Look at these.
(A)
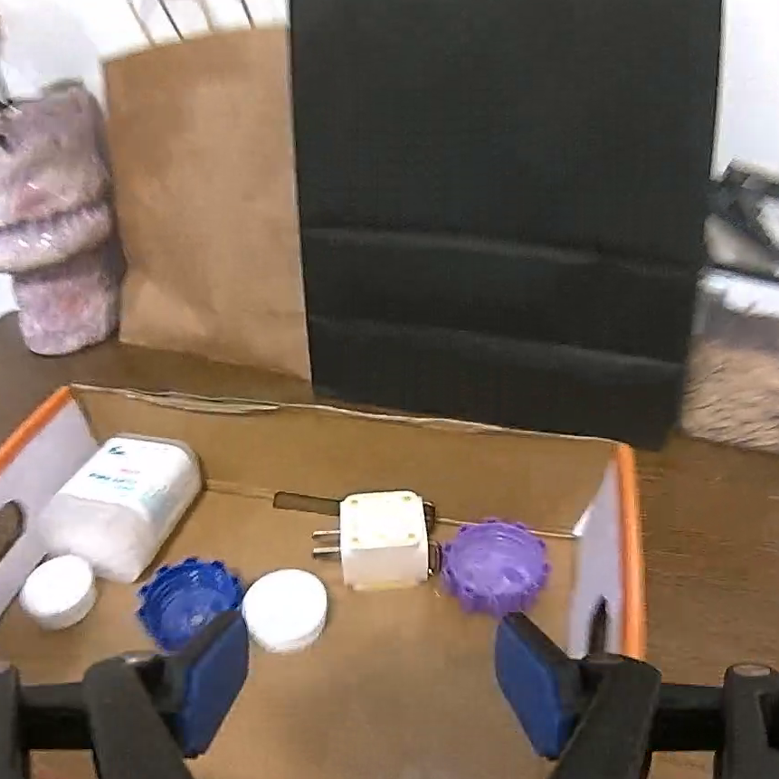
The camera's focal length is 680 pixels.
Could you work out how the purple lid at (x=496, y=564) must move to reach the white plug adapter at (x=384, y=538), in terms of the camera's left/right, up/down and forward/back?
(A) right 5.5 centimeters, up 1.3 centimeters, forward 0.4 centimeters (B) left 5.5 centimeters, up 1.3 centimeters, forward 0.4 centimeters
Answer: B
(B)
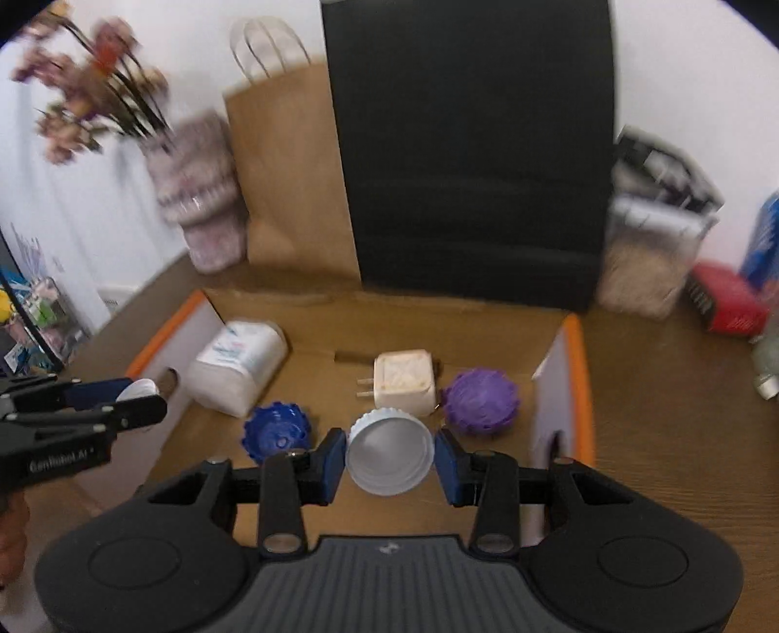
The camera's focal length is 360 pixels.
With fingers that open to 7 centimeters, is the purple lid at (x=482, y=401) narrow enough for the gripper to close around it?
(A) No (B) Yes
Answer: B
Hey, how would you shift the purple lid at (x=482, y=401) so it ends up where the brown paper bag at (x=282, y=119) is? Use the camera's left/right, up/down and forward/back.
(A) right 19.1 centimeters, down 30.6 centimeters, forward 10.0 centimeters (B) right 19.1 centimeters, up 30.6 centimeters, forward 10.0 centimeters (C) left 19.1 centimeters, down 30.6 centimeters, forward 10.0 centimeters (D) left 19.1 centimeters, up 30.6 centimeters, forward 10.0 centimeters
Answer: D
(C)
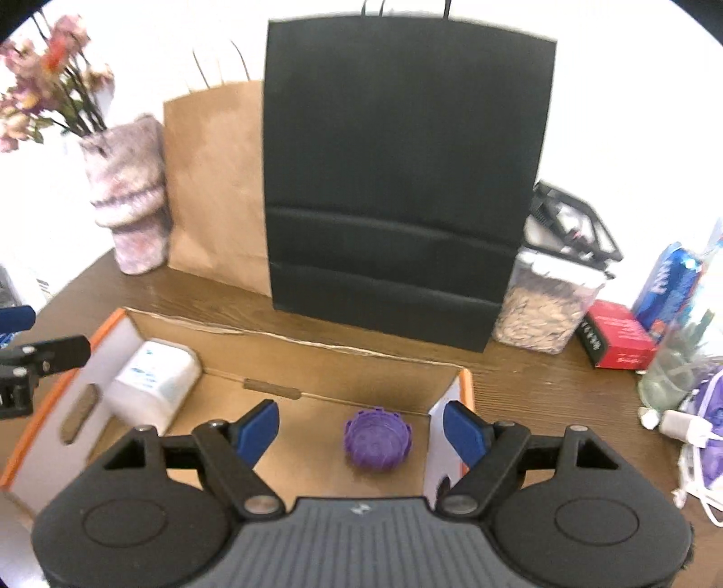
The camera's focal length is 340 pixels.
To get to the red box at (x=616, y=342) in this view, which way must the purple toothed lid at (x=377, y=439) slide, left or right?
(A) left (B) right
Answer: B
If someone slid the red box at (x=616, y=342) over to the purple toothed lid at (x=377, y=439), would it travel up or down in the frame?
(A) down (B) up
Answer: A
